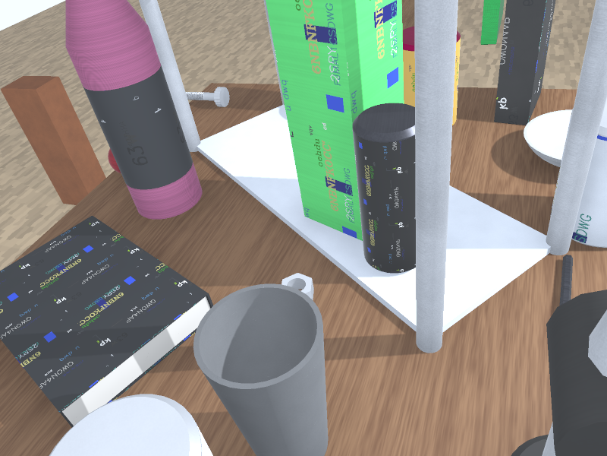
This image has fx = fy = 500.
Query: Let me know the depth of the can at (387, 185). In cm, please.
Result: 36.5 centimeters from the camera.
Query: Let me know the depth of the bolt at (218, 96). In cm, please.
Result: 73.4 centimeters from the camera.
Query: Let me know the depth of the spot at (573, 86). In cm, please.
Result: 236.4 centimeters from the camera.
